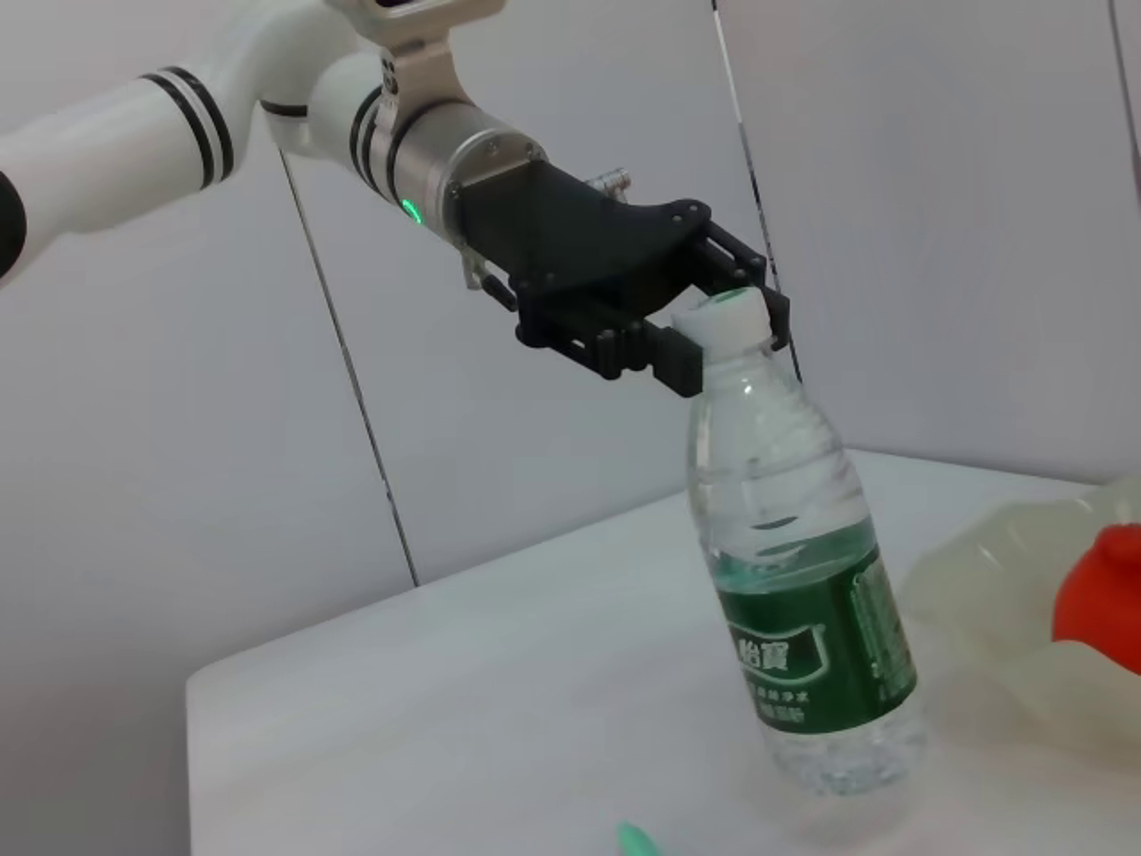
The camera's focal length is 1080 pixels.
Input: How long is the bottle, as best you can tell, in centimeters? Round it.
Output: The longest measurement of the bottle is around 19 cm.
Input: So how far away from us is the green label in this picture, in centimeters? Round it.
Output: The distance between the lens and the green label is 39 cm.
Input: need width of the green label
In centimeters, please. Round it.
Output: Side to side, the width of the green label is about 6 cm.
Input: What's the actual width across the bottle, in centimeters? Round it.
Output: In reality, the bottle is 6 cm wide.
